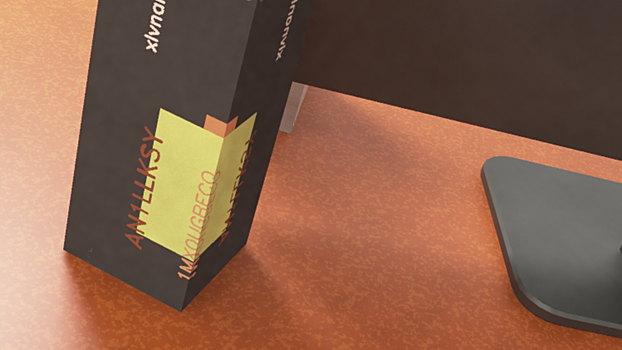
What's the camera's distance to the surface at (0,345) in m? roughly 0.386 metres
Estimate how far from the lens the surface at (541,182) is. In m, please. roughly 0.615 metres
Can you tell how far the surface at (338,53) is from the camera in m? roughly 0.496 metres
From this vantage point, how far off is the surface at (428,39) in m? roughly 0.491 metres
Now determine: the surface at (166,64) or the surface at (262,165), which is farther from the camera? the surface at (262,165)
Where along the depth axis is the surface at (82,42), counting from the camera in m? roughly 0.628 metres
